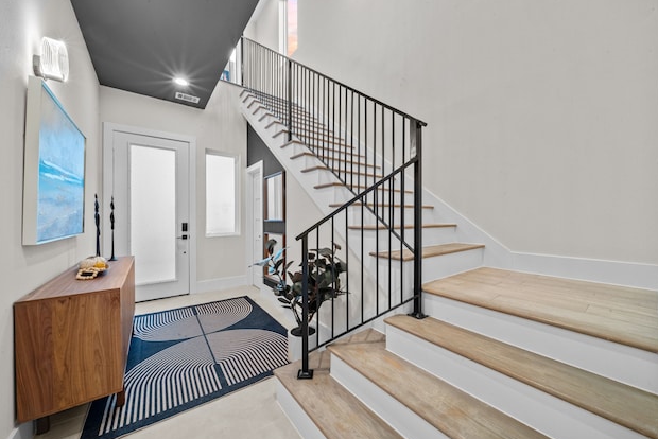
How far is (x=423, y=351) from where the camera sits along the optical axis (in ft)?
4.55

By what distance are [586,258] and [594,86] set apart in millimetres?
1180

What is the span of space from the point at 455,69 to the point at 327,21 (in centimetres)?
275

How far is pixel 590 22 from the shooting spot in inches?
72.7

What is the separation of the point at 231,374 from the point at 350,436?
46.8 inches

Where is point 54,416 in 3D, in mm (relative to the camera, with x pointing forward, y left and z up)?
(1632, 1636, -1176)

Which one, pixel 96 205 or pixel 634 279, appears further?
pixel 96 205

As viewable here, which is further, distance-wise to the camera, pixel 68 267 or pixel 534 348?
pixel 68 267

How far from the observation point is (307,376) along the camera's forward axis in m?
1.62

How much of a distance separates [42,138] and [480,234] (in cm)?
312

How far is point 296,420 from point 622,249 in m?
2.30

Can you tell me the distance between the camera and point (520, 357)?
1.18 metres

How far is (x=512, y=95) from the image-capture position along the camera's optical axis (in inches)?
88.0

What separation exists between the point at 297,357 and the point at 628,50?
296 cm

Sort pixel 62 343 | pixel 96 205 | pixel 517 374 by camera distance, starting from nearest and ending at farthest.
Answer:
pixel 517 374 < pixel 62 343 < pixel 96 205

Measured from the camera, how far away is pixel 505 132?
2284mm

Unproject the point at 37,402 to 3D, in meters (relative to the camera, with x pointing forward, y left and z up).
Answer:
(1.34, 1.42, -0.90)

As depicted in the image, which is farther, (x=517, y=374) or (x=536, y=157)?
(x=536, y=157)

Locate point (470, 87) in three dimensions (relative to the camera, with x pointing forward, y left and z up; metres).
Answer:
(2.51, -1.32, 1.22)

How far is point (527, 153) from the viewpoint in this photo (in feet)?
7.08

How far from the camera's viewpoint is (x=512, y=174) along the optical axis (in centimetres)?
225

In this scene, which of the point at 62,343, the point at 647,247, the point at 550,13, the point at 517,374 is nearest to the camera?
the point at 517,374

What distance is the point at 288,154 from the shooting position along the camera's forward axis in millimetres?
2977
